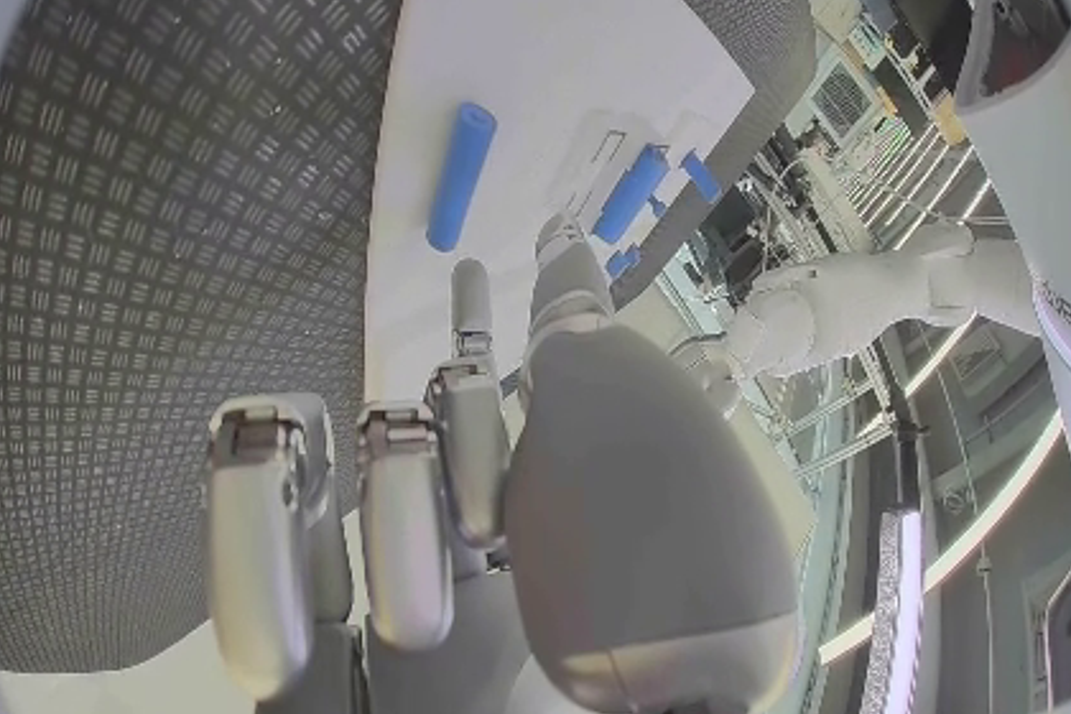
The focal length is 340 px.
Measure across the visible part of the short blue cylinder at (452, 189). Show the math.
Physical span ≈ 4.8 cm
Edges: (434, 246), (480, 108)
Span in the image = √((480 − 434)² + (246 − 108)²) = 145 px
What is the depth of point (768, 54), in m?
0.241
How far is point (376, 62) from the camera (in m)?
0.077
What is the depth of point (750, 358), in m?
0.363
